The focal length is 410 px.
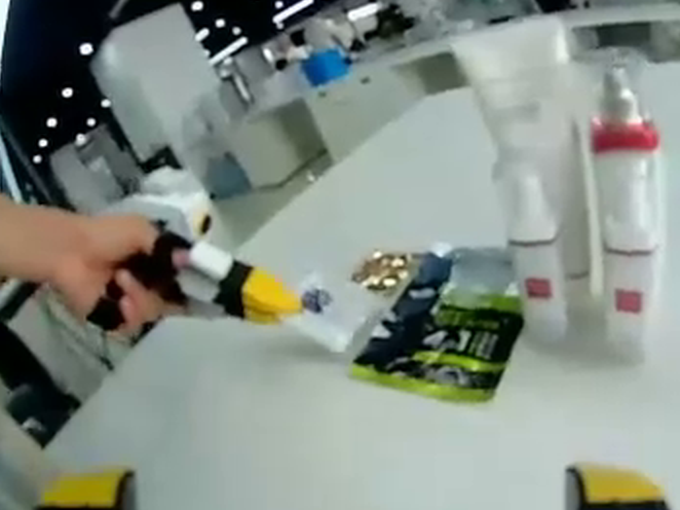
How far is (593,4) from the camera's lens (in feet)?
7.11

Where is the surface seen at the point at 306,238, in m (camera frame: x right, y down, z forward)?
(-0.043, -0.022, 0.535)

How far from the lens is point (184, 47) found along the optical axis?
13.145 ft

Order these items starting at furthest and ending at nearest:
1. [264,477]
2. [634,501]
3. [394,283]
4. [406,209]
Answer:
[406,209], [394,283], [264,477], [634,501]

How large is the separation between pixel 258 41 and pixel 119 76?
6.293 ft

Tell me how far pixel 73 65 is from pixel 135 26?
1.00 m

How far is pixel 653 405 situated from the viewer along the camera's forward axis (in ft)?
0.51

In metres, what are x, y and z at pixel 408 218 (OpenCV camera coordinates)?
(0.076, -0.041, 0.454)

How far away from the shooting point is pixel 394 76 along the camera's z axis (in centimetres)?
241.9

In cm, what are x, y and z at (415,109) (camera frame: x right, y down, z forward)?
(17.8, -35.1, 92.3)

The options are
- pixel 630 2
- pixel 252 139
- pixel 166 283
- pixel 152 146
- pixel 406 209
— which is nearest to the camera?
pixel 166 283

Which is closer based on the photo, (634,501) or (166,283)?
(634,501)

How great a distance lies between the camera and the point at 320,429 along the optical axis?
25.3 centimetres

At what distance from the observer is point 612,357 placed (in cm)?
19.4

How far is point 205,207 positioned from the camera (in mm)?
366

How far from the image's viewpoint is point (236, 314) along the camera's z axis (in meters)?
0.32

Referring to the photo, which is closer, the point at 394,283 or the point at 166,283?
the point at 166,283

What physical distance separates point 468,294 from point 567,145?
0.480 feet

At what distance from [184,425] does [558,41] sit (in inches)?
15.14

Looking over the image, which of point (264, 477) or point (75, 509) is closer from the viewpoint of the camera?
point (75, 509)

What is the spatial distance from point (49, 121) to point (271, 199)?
3.72 meters

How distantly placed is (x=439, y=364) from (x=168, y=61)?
15.468 feet

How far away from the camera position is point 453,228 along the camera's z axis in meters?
0.40
